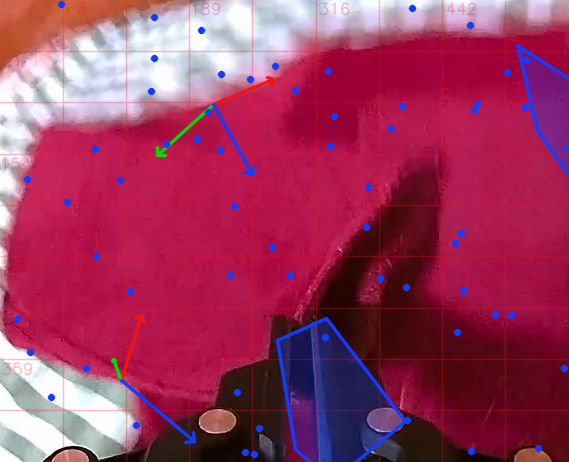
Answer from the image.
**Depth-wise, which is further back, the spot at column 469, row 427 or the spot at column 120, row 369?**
The spot at column 120, row 369

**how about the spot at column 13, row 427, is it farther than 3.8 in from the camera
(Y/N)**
Y

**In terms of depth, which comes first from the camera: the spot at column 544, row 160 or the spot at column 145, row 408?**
The spot at column 544, row 160

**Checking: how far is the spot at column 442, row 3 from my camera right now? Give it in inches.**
About 10.0 in

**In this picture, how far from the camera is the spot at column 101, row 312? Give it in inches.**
About 8.6 in

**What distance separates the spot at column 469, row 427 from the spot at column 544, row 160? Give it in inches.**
About 4.0 in

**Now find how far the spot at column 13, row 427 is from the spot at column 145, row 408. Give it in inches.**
About 4.1 in

